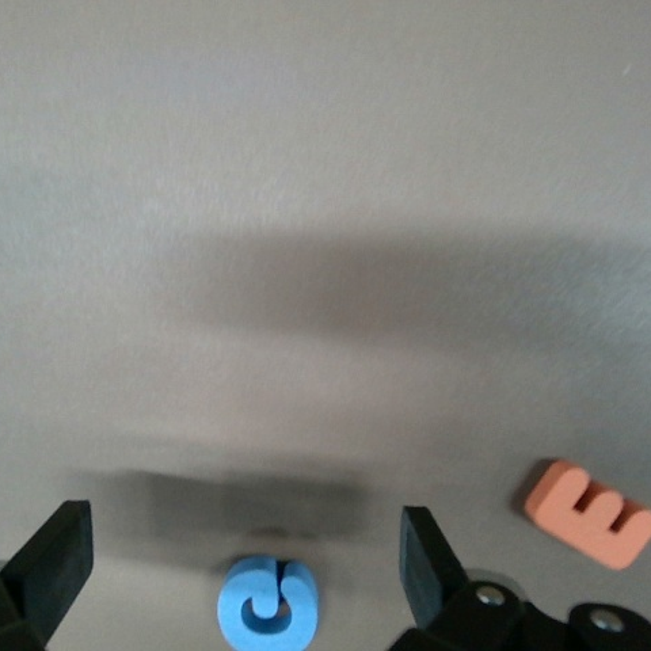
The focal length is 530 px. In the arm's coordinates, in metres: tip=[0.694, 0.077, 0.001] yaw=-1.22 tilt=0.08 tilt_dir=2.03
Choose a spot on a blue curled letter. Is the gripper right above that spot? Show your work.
Blue curled letter: at (252, 596)
Spot straight below the gripper: (249, 522)
Offset right in the image ≈ 0.002 m
Offset up in the image ≈ -0.022 m
Image right, in the arm's axes = (cos(yaw), sin(yaw)) = (cos(-1.22), sin(-1.22)) = (0.344, -0.939)
Image up, in the arm's axes = (-sin(yaw), cos(yaw)) = (0.939, 0.344)
Move = offset right · image right + offset up · image up = 0.002 · (0.344, -0.939) + (-0.022) · (0.939, 0.344) = (-0.020, -0.009) m
Target = tip + move = (0.694, 0.077) + (-0.020, -0.009) = (0.674, 0.068) m
Length of the move = √((-0.020)² + (-0.009)²) = 0.022 m
Lined up (within 0.02 m)? 0.022 ≥ 0.02, so no
